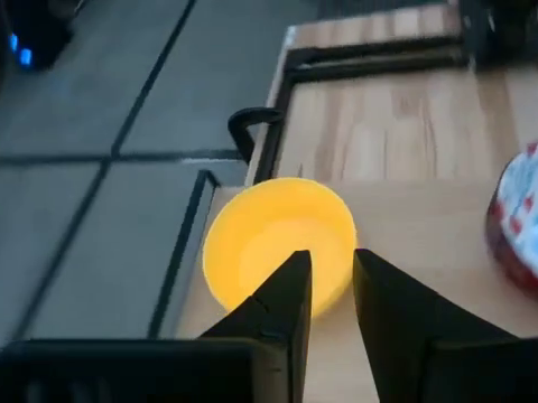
<question>The distance from the gripper fingertips to the yellow bowl at 277,241 is what, in cm?</question>
<answer>21</answer>
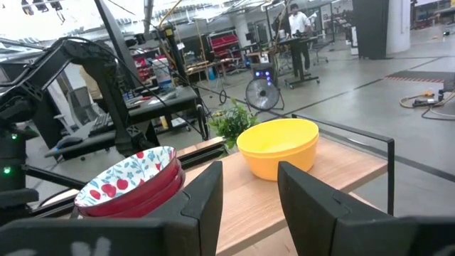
<question>The distance from the gripper fingertips to the floral bowl at 131,180 is what, in cm?</question>
<answer>26</answer>
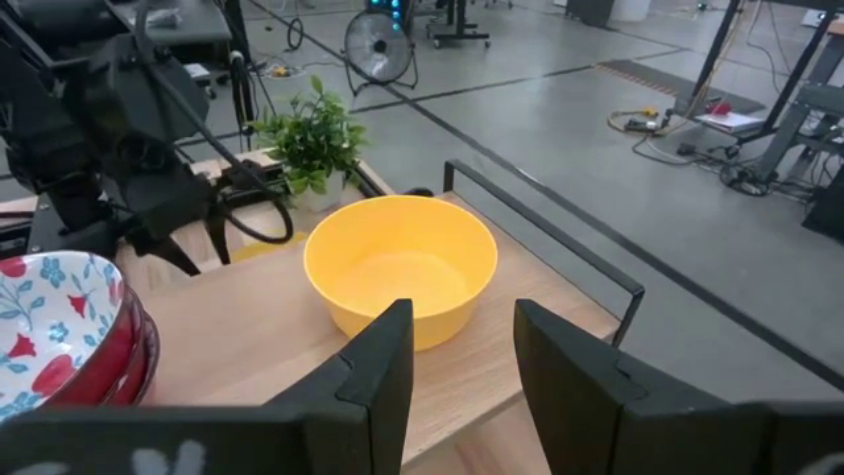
<question>The distance from the gripper fingertips to the floral bowl at 60,330 is what, in cm?</question>
<answer>22</answer>
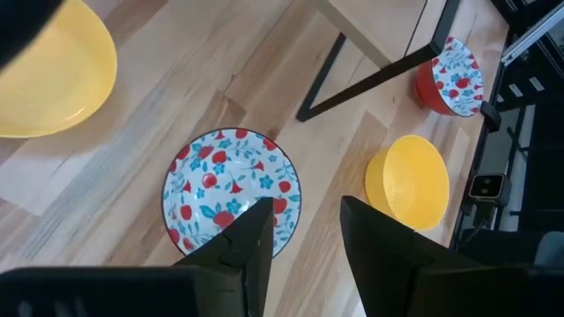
<question>The distance from the gripper fingertips to the floral bowl at 231,195 is what, in cm?</question>
<answer>18</answer>
